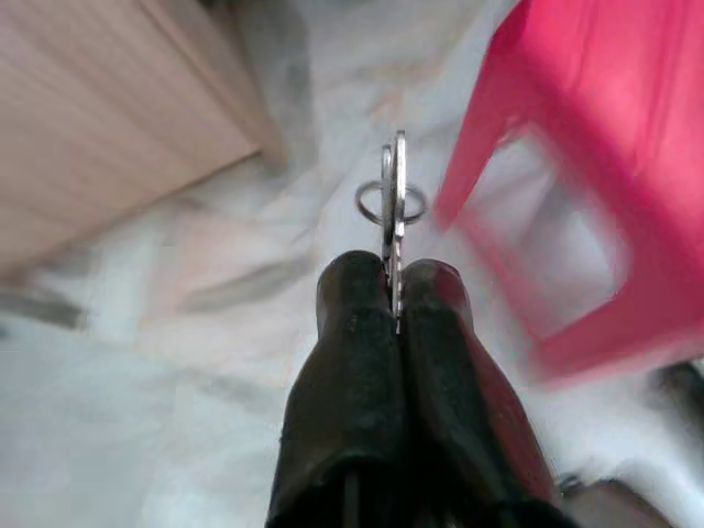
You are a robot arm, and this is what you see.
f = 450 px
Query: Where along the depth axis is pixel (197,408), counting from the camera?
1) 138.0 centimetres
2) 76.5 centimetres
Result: 2
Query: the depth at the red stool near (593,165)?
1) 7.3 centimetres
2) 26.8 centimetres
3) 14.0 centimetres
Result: 2
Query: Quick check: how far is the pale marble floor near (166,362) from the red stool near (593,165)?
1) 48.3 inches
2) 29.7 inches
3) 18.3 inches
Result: 2
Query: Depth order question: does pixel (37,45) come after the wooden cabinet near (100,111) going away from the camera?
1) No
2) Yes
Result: 1
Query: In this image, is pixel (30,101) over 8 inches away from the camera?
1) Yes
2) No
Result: 1
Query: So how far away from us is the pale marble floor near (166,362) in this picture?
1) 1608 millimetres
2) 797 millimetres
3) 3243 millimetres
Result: 2
